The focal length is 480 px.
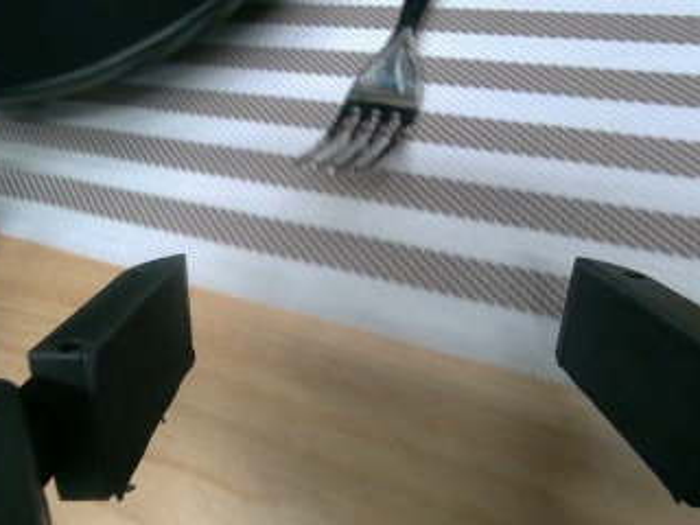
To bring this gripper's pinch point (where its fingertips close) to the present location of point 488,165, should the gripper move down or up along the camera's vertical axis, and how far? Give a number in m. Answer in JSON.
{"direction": "up", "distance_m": 0.034}

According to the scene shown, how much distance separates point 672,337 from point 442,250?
0.209 ft

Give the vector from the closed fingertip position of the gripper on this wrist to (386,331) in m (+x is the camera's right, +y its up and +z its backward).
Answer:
(0.006, -0.011, -0.009)

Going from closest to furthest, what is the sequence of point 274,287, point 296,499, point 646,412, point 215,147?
point 646,412 → point 296,499 → point 274,287 → point 215,147

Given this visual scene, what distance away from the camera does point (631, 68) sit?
14.0cm

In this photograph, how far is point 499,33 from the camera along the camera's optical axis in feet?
0.505

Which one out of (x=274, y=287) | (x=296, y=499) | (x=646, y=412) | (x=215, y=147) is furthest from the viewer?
(x=215, y=147)

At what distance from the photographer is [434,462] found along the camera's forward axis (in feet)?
0.354

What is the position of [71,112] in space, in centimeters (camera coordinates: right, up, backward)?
(-10.9, 5.9, -18.0)

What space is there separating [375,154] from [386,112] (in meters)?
0.015

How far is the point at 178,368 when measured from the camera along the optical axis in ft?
0.296

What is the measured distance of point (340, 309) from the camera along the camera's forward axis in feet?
0.415

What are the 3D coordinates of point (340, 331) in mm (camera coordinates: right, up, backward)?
(-3, -18, -124)

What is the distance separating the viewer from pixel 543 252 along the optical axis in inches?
4.82

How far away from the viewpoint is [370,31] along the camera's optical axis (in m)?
0.165

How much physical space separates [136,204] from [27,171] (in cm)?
5.5

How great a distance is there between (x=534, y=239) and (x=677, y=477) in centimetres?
6.6

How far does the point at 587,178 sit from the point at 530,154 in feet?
0.053

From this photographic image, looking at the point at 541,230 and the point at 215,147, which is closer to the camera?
the point at 541,230

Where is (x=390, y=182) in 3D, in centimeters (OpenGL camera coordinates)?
(1.2, 2.3, -13.9)

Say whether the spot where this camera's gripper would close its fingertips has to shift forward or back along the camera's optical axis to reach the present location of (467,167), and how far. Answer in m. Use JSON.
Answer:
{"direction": "forward", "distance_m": 0.024}

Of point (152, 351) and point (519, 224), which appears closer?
point (152, 351)

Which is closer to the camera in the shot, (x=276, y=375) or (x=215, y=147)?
(x=276, y=375)

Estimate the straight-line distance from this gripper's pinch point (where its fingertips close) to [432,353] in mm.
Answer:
23

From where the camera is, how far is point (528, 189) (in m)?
0.130

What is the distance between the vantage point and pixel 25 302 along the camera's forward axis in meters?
0.147

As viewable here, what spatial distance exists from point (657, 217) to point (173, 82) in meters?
0.162
